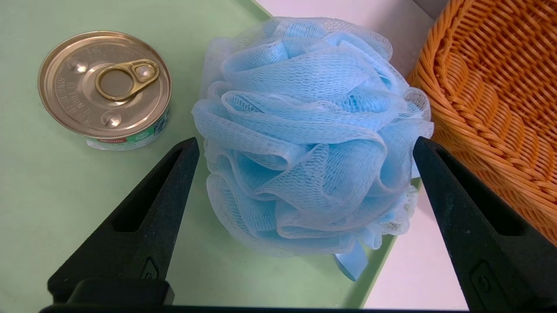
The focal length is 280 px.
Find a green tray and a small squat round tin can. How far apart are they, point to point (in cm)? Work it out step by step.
Green tray: pixel (66, 181), depth ≈ 17.0 cm
Small squat round tin can: pixel (105, 83), depth ≈ 15.8 cm
Offset across the image ≈ 6.4 cm
Depth offset = 17.0 - 15.8 = 1.2 cm
Total distance = √(offset across the image² + depth offset²) = √(6.4² + 1.2²) = 6.5 cm
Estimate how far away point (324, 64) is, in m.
0.116
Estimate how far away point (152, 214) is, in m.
0.077
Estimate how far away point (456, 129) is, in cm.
17.0
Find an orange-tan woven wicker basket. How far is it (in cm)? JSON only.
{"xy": [484, 73], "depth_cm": 30.1}
